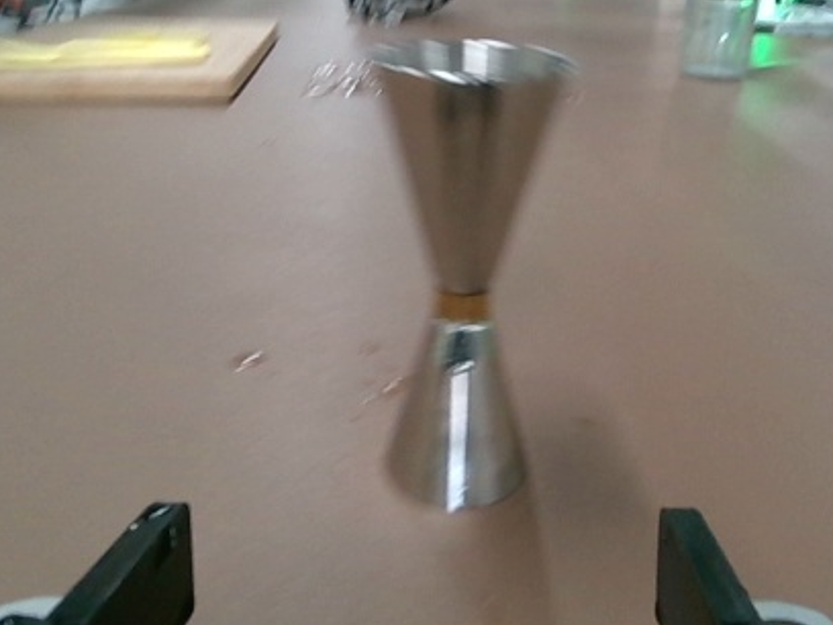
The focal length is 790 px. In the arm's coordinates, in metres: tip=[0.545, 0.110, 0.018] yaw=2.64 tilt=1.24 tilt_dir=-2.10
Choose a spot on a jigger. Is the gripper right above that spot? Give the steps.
Jigger: pixel (468, 101)
Where the gripper would land: (426, 617)
Offset right in the image ≈ 0.005 m
Offset up in the image ≈ 0.046 m
Image right, in the arm's axes = (cos(yaw), sin(yaw)) = (cos(2.64), sin(2.64)) = (-0.877, 0.481)
Image up, in the arm's axes = (-sin(yaw), cos(yaw)) = (-0.481, -0.877)
Move = offset right × image right + offset up × image up = 0.005 × (-0.877, 0.481) + 0.046 × (-0.481, -0.877) = (-0.027, -0.038) m
Goal = tip + move = (0.545, 0.110) + (-0.027, -0.038) = (0.518, 0.072) m
Length of the move = √((-0.027)² + (-0.038)²) = 0.047 m
Lined up (within 0.02 m)? 0.047 ≥ 0.02, so no
